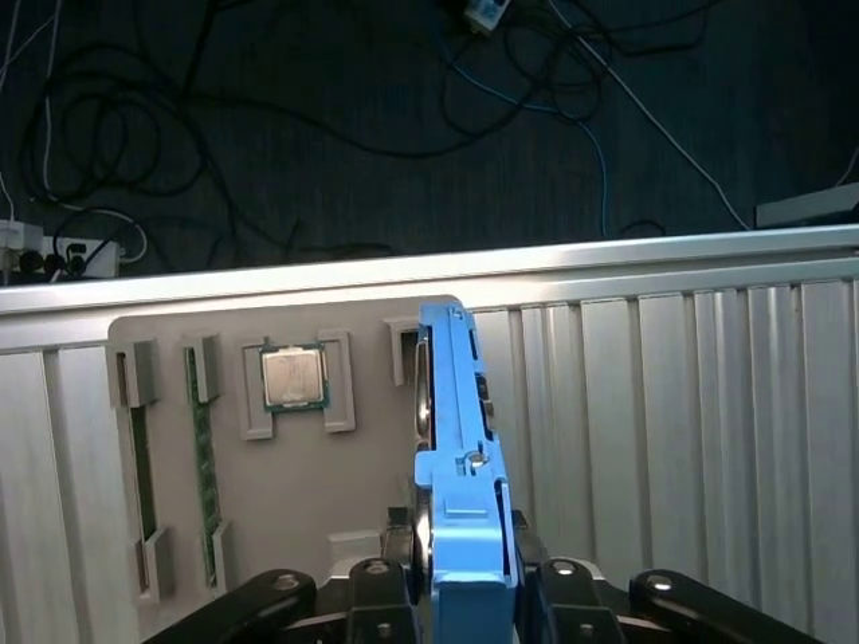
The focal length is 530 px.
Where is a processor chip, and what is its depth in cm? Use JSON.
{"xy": [293, 369], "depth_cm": 30.7}
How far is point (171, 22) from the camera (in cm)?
108.6
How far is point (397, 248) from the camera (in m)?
1.16
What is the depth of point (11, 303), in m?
0.30
